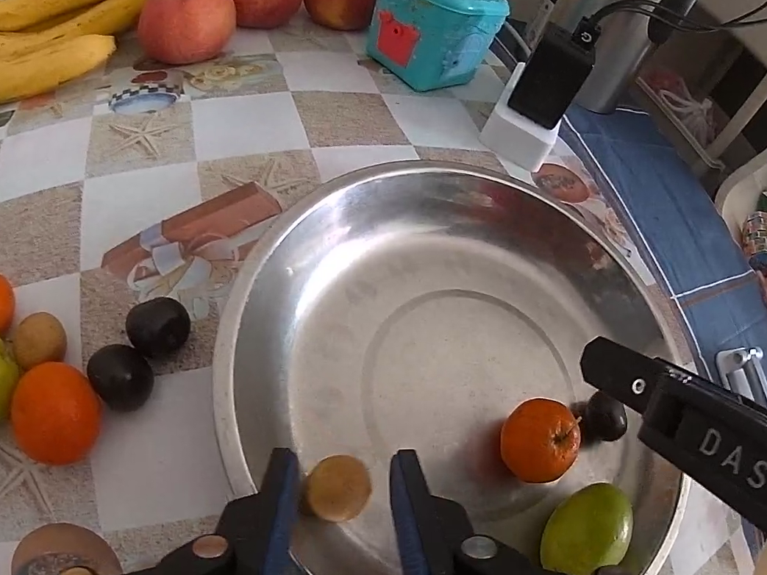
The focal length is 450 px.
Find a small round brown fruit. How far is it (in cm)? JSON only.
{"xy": [337, 490], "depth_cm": 15.4}
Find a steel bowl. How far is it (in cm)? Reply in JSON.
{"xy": [414, 300], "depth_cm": 21.5}
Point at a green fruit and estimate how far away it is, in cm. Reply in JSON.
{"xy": [590, 529], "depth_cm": 14.9}
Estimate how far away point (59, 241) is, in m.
0.195
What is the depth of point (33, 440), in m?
0.133
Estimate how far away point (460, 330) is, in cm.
21.4
